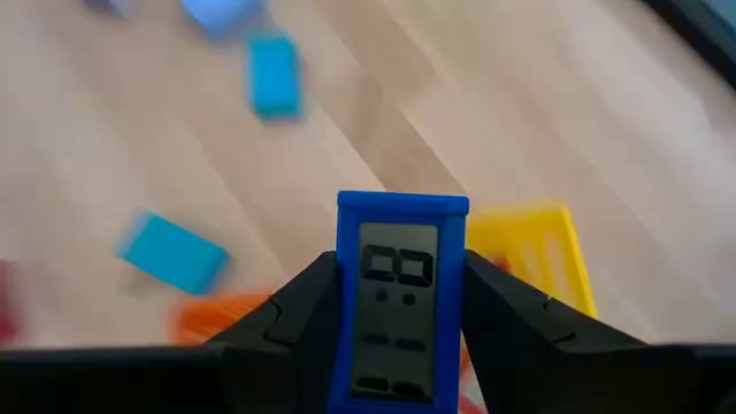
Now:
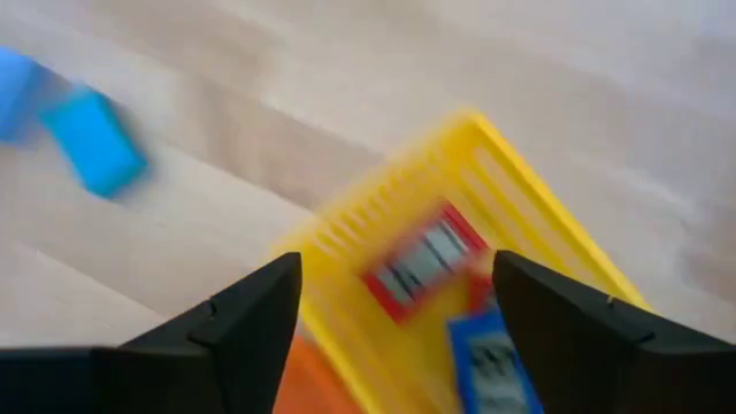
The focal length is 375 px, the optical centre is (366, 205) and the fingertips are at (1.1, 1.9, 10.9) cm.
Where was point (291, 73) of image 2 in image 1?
[432, 103]
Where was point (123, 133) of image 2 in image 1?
[296, 79]
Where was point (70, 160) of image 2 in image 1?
[250, 77]
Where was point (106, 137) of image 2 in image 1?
[284, 75]
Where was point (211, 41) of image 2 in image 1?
[389, 50]
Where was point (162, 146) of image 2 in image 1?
[314, 101]
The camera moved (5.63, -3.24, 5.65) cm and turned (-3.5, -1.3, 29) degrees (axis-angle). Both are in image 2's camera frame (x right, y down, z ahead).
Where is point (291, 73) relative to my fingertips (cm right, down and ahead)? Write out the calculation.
In image 1: (432, 103)
Lens distortion: small
Without the rotation = (432, 103) rotated by (3.5, 1.3, -29) degrees = (377, 57)
Disparity in x = 377 - 291 = 86 px
Pixels from centre = 377 - 366 = 11 px
Depth = (focal length * move right - pixels from centre * move ahead) / disparity = (375 * 5.63 - 11 * 5.65) / 86 = (2111.25 - 62.15) / 86 = 2049.1 / 86 = 23.8 cm
Right of the camera = (x - centre x) * depth / focal length = (291 - 366) * 23.8 / 375 = -4.8 cm
Down from the camera = (y - centre y) * depth / focal length = (73 - 205) * 23.8 / 375 = -8.4 cm
From the fingertips = (right, down, depth) - fingertips = (-4.8, -8.4, 23.8) - (1.1, 1.9, 10.9) = (-5.9, -10.3, 12.9) cm
Between the fingers? no
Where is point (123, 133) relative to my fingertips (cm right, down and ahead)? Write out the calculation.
In image 1: (296, 79)
Lens distortion: small
Without the rotation = (296, 79) rotated by (3.5, 1.3, -29) degrees = (245, 104)
Disparity in x = 245 - 123 = 122 px
Pixels from centre = 245 - 366 = -121 px
Depth = (focal length * move right - pixels from centre * move ahead) / disparity = (375 * 5.63 - (-121) * 5.65) / 122 = (2111.25 - (-683.65)) / 122 = 2794.9 / 122 = 22.9 cm
Right of the camera ~ -15.0 cm
Down from the camera ~ -4.4 cm
From the fingertips = (right, down, depth) - fingertips = (-15.0, -4.4, 22.9) - (1.1, 1.9, 10.9) = (-16.1, -6.3, 12.0) cm
Between the fingers? no
